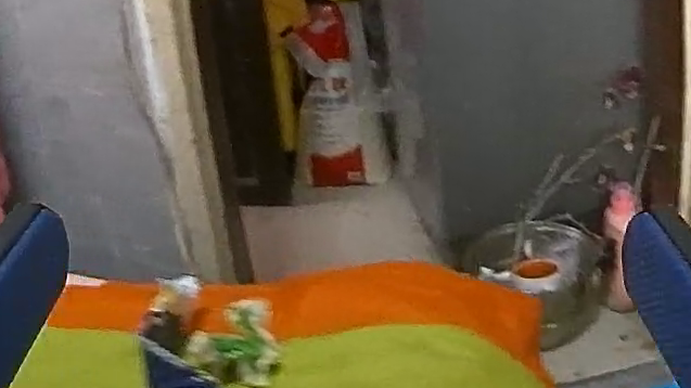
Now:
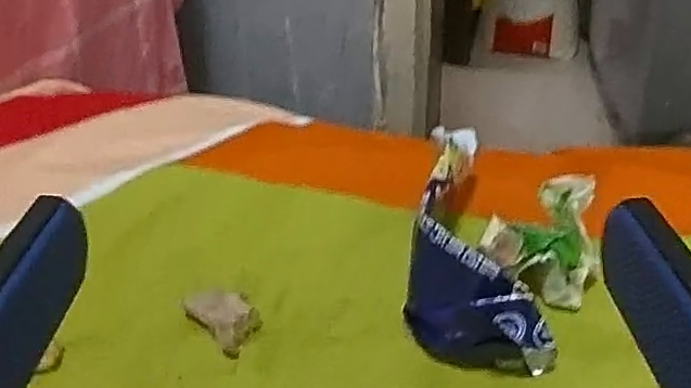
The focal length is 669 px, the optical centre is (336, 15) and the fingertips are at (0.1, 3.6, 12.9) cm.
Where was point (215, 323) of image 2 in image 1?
out of view
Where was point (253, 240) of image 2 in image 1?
[54, 365]
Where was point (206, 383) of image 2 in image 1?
out of view
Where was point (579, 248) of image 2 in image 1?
[261, 347]
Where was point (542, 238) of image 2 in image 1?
[229, 343]
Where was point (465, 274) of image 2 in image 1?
[176, 372]
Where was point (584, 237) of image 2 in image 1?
[267, 339]
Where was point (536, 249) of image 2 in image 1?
[226, 350]
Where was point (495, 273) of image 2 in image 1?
[191, 369]
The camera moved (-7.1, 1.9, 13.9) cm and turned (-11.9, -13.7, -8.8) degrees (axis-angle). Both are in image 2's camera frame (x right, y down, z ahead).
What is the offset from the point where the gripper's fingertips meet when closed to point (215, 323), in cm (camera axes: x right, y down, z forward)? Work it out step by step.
In image 1: out of view, so can't triangulate
Depth ≈ 22.9 cm
Right of the camera ≈ -4.5 cm
Down from the camera ≈ 11.6 cm
Offset = (right, down, depth) - fingertips = (-4.5, 11.6, 22.9) - (0.1, 3.6, 12.9) = (-4.6, 8.0, 10.0) cm
Would closing now pinch that exact spot? no
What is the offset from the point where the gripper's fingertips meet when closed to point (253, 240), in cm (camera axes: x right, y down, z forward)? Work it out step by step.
In image 1: (54, 365)
Lens distortion: too large to triangulate
Depth ≈ 27.5 cm
Right of the camera ≈ -3.6 cm
Down from the camera ≈ 9.7 cm
Offset = (right, down, depth) - fingertips = (-3.6, 9.7, 27.5) - (0.1, 3.6, 12.9) = (-3.7, 6.1, 14.6) cm
Would closing now pinch that exact spot? no
